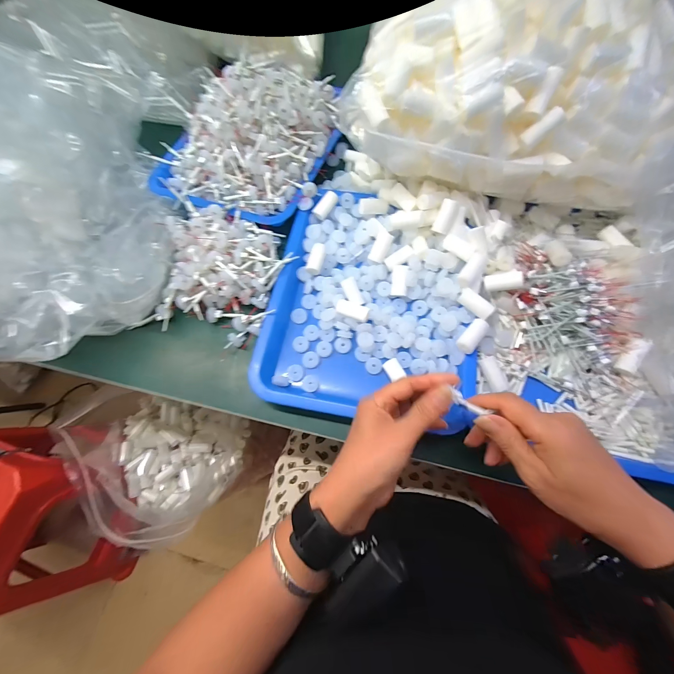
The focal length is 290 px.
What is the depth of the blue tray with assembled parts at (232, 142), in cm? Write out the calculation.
Edge pixels: (283, 63), (195, 206)
Real size ~ 25.8 cm
Apparent size = sqrt((283 - 195)**2 + (206 - 63)**2) = 168 px
Distance = focal length * real size / apparent size = 290 * 25.8 / 168 = 44.5 cm
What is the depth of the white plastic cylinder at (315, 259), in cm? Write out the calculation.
Edge pixels: (321, 243), (311, 275)
Real size ~ 4.7 cm
Apparent size = sqrt((321 - 311)**2 + (275 - 243)**2) = 34 px
Distance = focal length * real size / apparent size = 290 * 4.7 / 34 = 40.1 cm
